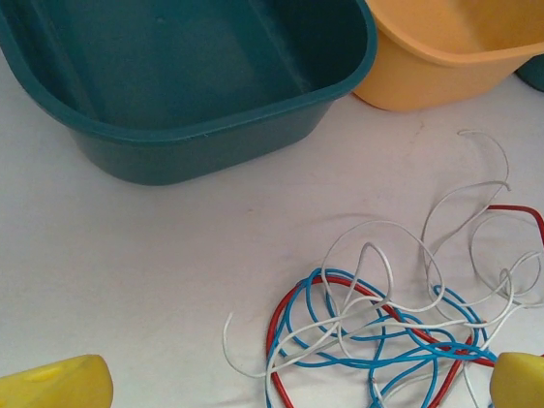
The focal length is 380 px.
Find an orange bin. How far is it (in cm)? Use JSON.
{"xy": [427, 75], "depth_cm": 21.6}
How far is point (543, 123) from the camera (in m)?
0.30
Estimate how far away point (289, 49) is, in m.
0.25
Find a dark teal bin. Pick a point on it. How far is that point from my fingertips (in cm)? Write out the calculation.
Where the fingertips would meet: pixel (300, 373), depth ≈ 9.4 cm
Dark teal bin: pixel (171, 91), depth ≈ 22.0 cm
Forward = object depth - fingertip depth = 22.0 - 9.4 = 12.6 cm
Right of the fingertips ≈ -7.3 cm
Down from the fingertips ≈ -11.6 cm
Total distance = √(forward² + right² + down²) = √(12.6² + (-7.3)² + (-11.6)²) = 18.6 cm
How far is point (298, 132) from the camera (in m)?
0.20
